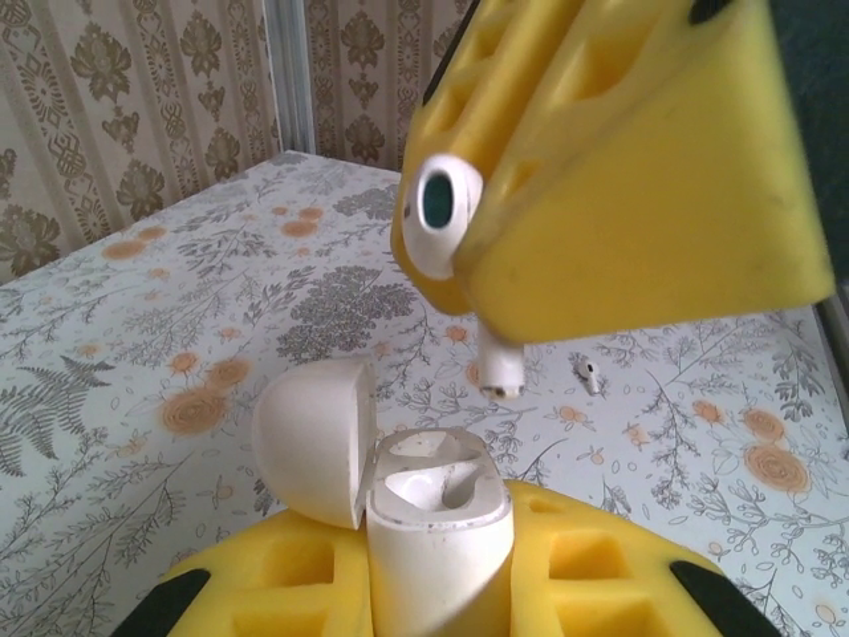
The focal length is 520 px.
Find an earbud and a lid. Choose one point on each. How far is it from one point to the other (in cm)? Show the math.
Earbud: pixel (446, 189), depth ≈ 6.1 cm
Lid: pixel (313, 434), depth ≈ 6.4 cm
Offset across the image ≈ 3.4 cm
Depth offset = 6.4 - 6.1 = 0.3 cm
Straight-line distance = √(offset across the image² + depth offset²) = √(3.4² + 0.3²) = 3.4 cm
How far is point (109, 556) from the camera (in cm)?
27.6
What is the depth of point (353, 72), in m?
0.75
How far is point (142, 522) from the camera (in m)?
0.29
